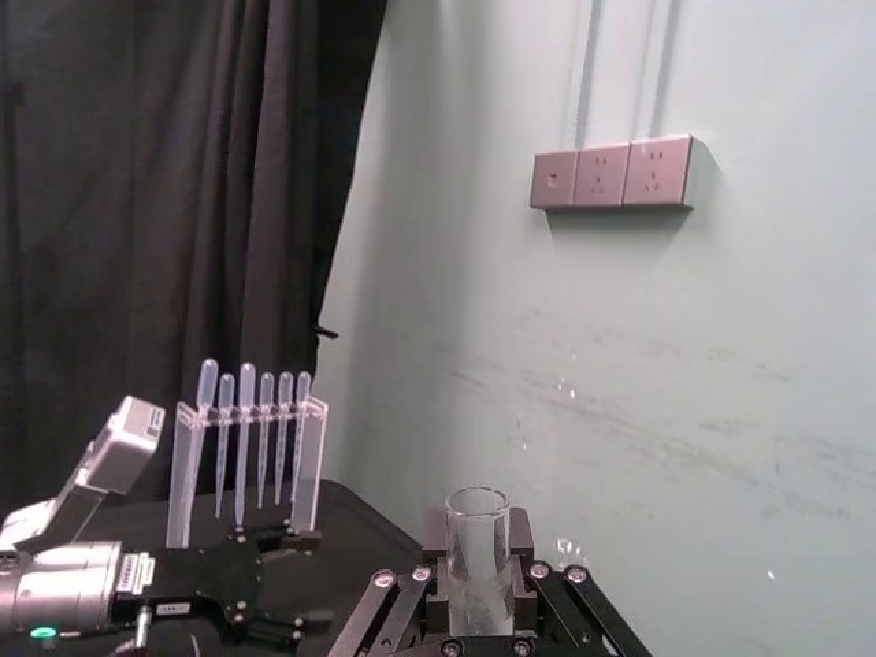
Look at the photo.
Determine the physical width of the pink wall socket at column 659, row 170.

8.4cm

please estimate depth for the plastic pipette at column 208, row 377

54.4cm

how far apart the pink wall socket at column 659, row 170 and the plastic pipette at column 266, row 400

57.2cm

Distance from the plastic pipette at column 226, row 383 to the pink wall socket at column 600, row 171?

57.8cm

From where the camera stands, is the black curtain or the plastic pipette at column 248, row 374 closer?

the plastic pipette

